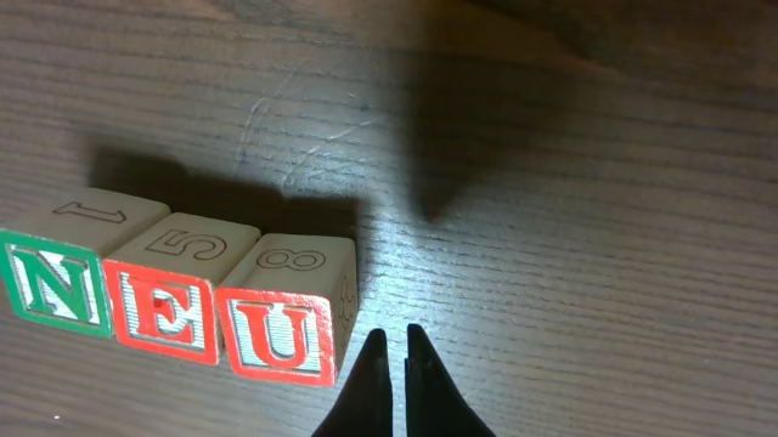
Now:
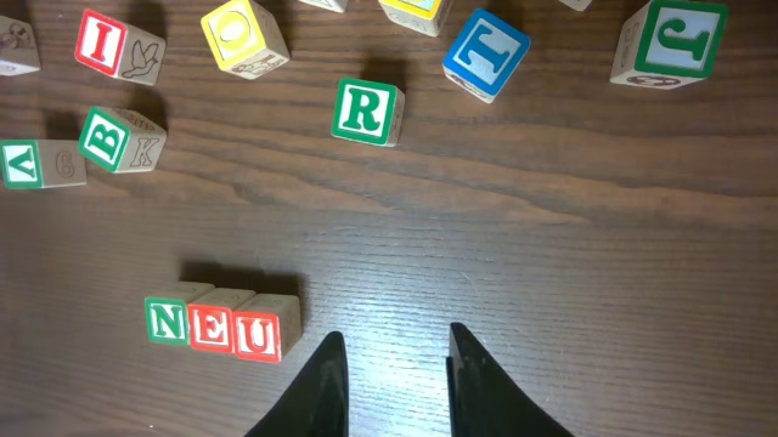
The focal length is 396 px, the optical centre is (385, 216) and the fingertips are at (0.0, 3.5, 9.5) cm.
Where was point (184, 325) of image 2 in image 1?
[97, 300]
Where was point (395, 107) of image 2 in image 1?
out of view
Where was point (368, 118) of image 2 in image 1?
out of view
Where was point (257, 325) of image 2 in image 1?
[278, 317]
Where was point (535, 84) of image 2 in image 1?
out of view
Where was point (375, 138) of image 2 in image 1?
out of view
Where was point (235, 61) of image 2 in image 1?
out of view
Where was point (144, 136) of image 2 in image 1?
out of view
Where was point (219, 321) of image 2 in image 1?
[184, 302]
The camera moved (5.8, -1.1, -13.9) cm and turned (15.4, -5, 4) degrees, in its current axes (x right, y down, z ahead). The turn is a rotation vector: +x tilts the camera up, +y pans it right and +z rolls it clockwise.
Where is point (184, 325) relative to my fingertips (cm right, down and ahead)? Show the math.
Match in image 1: (97, 300)
Lens distortion: small
Without the rotation = (97, 300) rotated by (-15.4, 5, -4) degrees = (131, 433)
Disparity in y = 433 - 325 = 108 px
Pixels from centre = 433 - 216 = 217 px
Depth = (focal length · move down - pixels from centre · move ahead) / disparity = (396 · (-1.1) - 217 · (-13.9)) / 108 = (-435.6 - (-3016.3)) / 108 = 2580.7 / 108 = 23.9 cm
Right of the camera ≈ -12.3 cm
Down from the camera ≈ 6.7 cm
Offset = (right, down, depth) - fingertips = (-12.3, 6.7, 23.9) - (0.0, 3.5, 9.5) = (-12.3, 3.2, 14.4) cm
Between the fingers? no
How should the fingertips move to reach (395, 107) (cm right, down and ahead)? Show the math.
Match in image 1: out of view, so can't triangulate
Estimated depth ≈ 19.8 cm
Right of the camera = (x - centre x) · depth / focal length = (395 - 385) · 19.8 / 396 = 0.5 cm
Down from the camera = (y - centre y) · depth / focal length = (107 - 216) · 19.8 / 396 = -5.5 cm
Offset = (right, down, depth) - fingertips = (0.5, -5.5, 19.8) - (0.0, 3.5, 9.5) = (0.5, -9.0, 10.3) cm
Between the fingers? no
